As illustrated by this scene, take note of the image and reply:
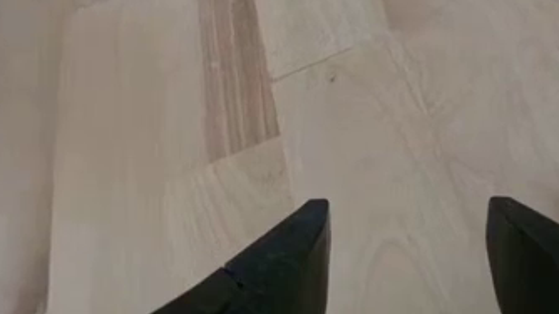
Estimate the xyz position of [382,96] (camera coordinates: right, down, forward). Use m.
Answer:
(0.031, -0.019, 0.161)

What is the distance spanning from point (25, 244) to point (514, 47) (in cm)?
17.9

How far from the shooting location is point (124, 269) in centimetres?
18.3

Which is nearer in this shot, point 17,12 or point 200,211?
point 200,211

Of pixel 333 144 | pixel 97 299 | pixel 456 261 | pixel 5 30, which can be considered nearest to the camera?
pixel 456 261

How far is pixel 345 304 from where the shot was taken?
14.5 centimetres

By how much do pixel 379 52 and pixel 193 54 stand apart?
73mm

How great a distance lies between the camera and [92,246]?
19.3 centimetres

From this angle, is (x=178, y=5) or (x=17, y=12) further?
(x=17, y=12)

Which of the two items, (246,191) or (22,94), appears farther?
(22,94)

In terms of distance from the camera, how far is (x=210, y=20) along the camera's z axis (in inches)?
8.19

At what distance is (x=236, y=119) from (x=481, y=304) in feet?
0.319

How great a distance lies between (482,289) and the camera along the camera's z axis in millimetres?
130

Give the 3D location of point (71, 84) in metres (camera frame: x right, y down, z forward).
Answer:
(-0.083, -0.030, 0.231)

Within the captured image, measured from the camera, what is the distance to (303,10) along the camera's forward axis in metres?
0.188

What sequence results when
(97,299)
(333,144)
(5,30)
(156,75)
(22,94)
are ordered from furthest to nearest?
(5,30)
(22,94)
(156,75)
(97,299)
(333,144)

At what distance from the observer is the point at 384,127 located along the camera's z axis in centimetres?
15.8

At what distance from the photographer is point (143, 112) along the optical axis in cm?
20.6

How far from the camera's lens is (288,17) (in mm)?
190

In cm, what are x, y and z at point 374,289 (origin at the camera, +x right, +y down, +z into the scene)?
(2.5, 3.5, 14.3)

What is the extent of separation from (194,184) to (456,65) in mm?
91

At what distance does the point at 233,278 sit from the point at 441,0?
12.5 centimetres
